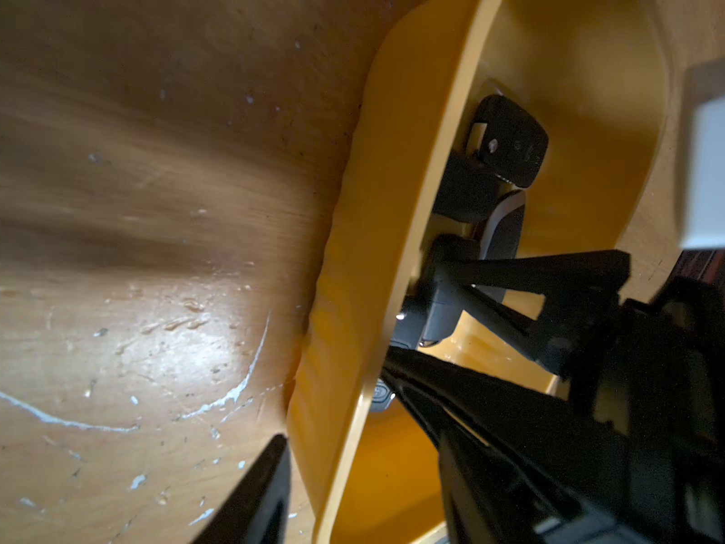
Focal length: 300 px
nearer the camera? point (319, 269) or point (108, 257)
Between point (319, 269) and point (108, 257), the one more in the foreground is point (108, 257).

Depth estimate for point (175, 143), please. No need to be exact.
The camera is separated from point (175, 143) by 0.10 metres.

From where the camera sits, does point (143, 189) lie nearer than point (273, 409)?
yes

